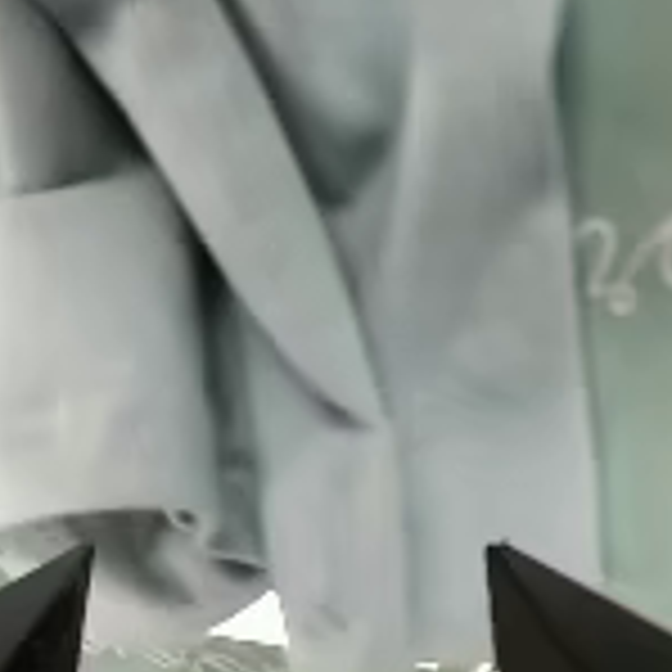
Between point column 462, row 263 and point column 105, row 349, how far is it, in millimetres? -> 80 millimetres
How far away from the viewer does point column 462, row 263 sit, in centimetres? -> 21.5 centimetres
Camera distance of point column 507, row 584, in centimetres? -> 18.2 centimetres
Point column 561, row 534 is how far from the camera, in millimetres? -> 230 millimetres
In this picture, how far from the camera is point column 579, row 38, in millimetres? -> 191 millimetres
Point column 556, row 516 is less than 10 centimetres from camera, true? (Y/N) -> N
